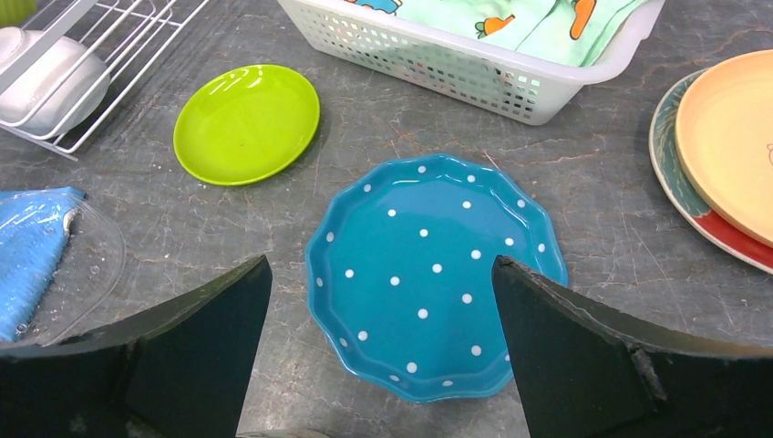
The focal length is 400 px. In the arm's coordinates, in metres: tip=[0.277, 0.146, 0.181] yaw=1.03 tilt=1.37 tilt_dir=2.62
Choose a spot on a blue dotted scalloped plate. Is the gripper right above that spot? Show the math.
Blue dotted scalloped plate: pixel (419, 225)
Where the gripper would land: (404, 343)
Gap right in the picture: about 0.015 m
Gap up in the picture: about 0.095 m
Picture right, in the arm's axes = (cos(yaw), sin(yaw)) = (cos(1.03), sin(1.03)) = (0.515, 0.857)
Picture up, in the arm's axes = (-sin(yaw), cos(yaw)) = (-0.857, 0.515)
Move = gap right * picture right + gap up * picture up = 0.015 * (0.515, 0.857) + 0.095 * (-0.857, 0.515) = (-0.074, 0.062) m
Target = tip + move = (0.277, 0.146) + (-0.074, 0.062) = (0.203, 0.208) m
Length of the move = sqrt((-0.074)^2 + 0.062^2) = 0.097 m
Lined up (within 0.02 m)? 0.097 >= 0.02, so no
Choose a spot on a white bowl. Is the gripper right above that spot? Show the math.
White bowl: pixel (20, 98)
Where the gripper would land: (404, 343)
Gap right in the picture: about -0.347 m
Gap up in the picture: about 0.214 m
Picture right, in the arm's axes = (cos(yaw), sin(yaw)) = (cos(1.03), sin(1.03)) = (0.515, 0.857)
Picture up, in the arm's axes = (-sin(yaw), cos(yaw)) = (-0.857, 0.515)
Move = gap right * picture right + gap up * picture up = -0.347 * (0.515, 0.857) + 0.214 * (-0.857, 0.515) = (-0.362, -0.187) m
Target = tip + move = (0.277, 0.146) + (-0.362, -0.187) = (-0.085, -0.041) m
Length of the move = sqrt((-0.362)^2 + (-0.187)^2) = 0.407 m
Lined up (within 0.02 m)? 0.407 >= 0.02, so no
